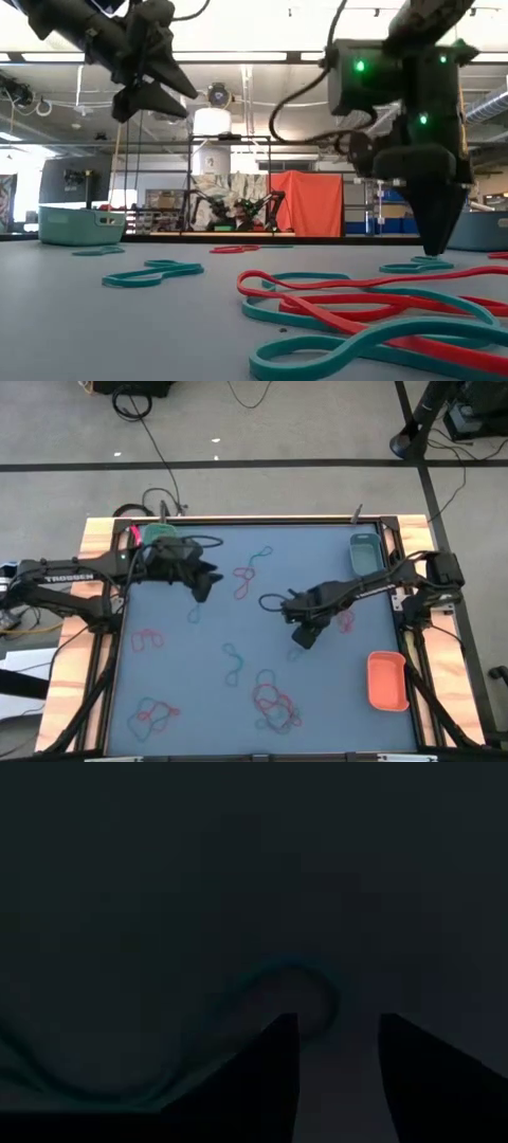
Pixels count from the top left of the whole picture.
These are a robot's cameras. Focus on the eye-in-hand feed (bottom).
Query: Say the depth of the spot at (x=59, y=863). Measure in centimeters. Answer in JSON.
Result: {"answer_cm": 10.2}
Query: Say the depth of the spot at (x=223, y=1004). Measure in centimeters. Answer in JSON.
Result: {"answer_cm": 10.9}
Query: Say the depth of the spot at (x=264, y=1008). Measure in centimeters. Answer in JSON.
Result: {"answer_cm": 10.9}
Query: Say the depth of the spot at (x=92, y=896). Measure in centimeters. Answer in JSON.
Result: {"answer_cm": 10.4}
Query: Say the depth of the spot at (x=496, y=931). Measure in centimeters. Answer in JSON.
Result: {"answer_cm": 9.8}
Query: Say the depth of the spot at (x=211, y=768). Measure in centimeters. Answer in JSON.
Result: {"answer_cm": 9.3}
